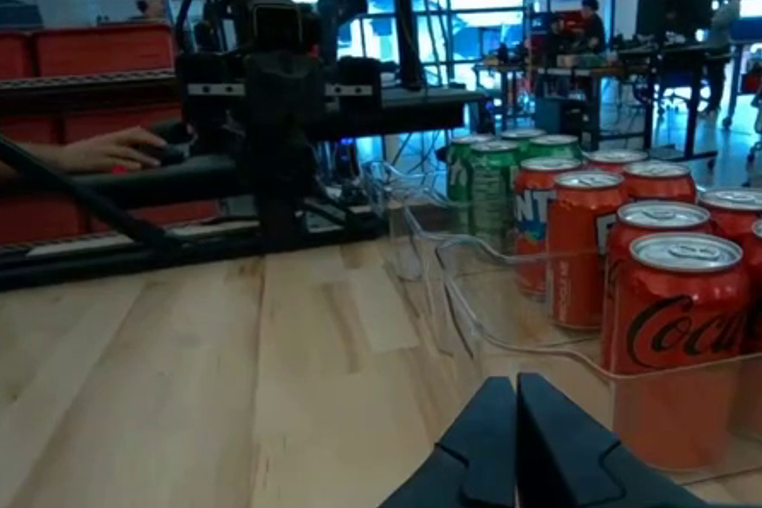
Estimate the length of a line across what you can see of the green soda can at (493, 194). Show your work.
Real size ≈ 11.2 cm
Endpoints: (491, 245), (496, 140)
Size in pixels = √((496 - 491)² + (245 - 140)²) = 105 px
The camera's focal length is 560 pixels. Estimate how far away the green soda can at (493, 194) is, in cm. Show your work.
Distance from the camera = focal length × real size / size in pixels = 560 × 11.2 / 105 = 59.7 cm
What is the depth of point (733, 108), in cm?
467.7
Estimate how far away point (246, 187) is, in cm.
67.7
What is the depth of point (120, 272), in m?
0.689
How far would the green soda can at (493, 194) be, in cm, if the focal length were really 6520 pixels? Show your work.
Distance from the camera = focal length × real size / size in pixels = 6520 × 11.2 / 105 = 695.5 cm
